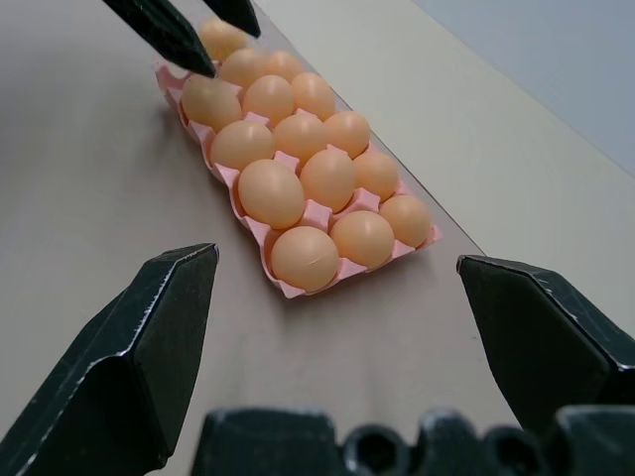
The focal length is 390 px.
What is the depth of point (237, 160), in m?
0.258
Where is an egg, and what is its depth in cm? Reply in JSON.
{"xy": [305, 258], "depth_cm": 22.1}
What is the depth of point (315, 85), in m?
0.336
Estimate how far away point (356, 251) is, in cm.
24.3
